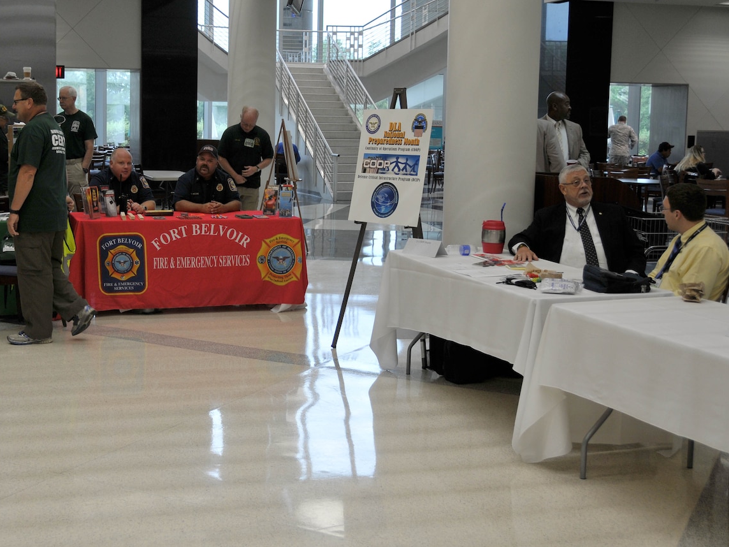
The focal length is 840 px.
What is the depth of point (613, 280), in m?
3.721
